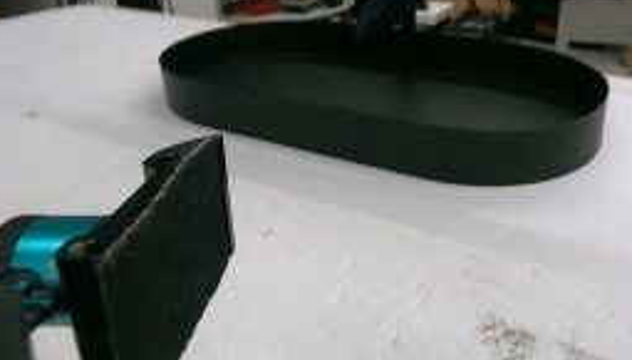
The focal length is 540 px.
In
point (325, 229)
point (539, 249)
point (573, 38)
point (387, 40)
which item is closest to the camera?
point (539, 249)

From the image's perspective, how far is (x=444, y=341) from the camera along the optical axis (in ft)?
0.571

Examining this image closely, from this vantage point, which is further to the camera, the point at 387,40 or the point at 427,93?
the point at 387,40

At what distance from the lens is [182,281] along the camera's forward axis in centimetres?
8.5

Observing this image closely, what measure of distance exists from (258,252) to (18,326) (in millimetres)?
165

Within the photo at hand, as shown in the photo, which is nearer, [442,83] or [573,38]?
[442,83]

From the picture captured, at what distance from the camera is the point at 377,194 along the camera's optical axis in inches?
10.08

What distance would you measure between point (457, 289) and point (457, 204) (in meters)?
0.058

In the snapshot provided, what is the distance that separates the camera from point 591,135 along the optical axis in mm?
258

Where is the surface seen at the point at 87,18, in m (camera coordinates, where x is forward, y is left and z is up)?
(0.641, 0.258, 0.185)

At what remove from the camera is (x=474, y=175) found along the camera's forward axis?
0.255 meters

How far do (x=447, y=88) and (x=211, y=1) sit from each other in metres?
2.272

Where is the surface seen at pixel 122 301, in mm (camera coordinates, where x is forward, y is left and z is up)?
(69, 23, -14)

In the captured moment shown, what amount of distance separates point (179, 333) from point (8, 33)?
1.998 ft

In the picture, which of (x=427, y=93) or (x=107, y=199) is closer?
(x=107, y=199)

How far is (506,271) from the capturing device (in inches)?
7.88

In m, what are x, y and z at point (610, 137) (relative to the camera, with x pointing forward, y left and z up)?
(0.292, -0.171, 0.024)

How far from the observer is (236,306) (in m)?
0.198

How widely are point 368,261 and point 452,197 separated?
0.061 meters

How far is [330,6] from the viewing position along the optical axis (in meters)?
2.952

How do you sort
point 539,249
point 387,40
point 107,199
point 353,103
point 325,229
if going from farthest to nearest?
point 387,40, point 353,103, point 107,199, point 325,229, point 539,249

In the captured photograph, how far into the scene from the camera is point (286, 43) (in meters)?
0.449

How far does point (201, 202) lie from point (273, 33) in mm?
374
